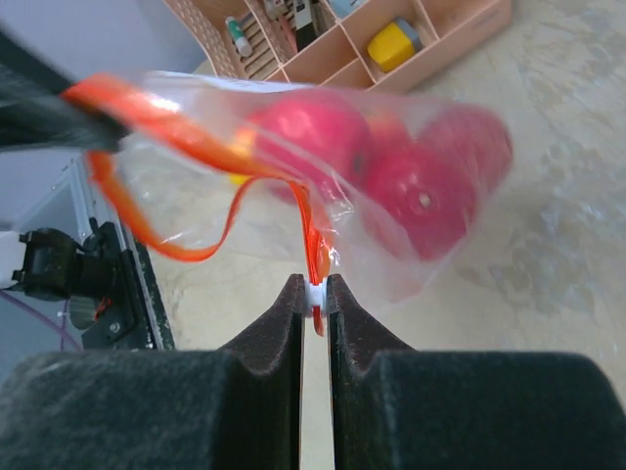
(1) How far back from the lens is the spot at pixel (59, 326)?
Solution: That's 63.4 cm.
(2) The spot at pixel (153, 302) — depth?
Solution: The spot at pixel (153, 302) sits about 56.6 cm away.
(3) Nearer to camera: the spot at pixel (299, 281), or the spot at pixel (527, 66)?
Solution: The spot at pixel (299, 281) is the nearer one.
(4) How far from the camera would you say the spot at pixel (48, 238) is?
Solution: Close to 50.0 cm.
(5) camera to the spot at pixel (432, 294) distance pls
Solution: About 39.3 cm.
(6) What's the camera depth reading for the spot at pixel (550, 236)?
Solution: I'd say 35.9 cm.
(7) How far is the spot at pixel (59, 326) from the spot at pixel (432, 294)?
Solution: Somewhere around 60.8 cm.
